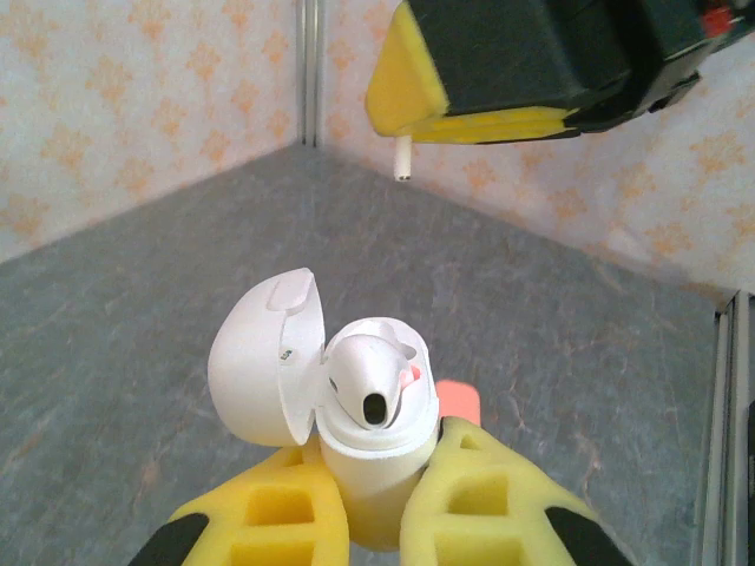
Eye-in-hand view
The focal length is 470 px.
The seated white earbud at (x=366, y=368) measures 1.4 centimetres across.
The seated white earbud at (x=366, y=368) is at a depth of 7.0 centimetres.
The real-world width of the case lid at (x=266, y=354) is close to 1.9 centimetres.
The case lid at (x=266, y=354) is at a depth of 6.9 centimetres.
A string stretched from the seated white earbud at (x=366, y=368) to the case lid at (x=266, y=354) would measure 1.5 centimetres.
